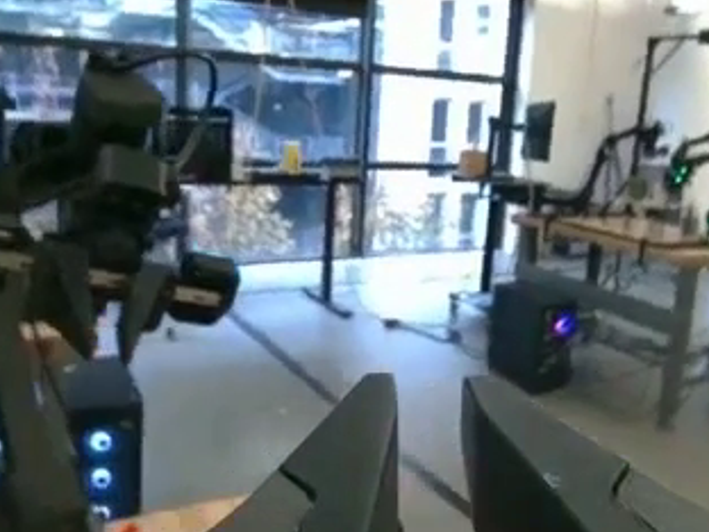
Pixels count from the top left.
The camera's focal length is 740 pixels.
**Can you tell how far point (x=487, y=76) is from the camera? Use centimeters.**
Roughly 562.0cm.

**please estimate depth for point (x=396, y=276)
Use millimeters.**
Roughly 5647mm from the viewpoint.

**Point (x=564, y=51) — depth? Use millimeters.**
That's 4993mm.

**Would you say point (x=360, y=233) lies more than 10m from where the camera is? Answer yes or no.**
no

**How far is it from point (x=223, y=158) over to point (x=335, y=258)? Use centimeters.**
124.2cm

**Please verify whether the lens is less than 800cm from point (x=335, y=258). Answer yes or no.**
yes

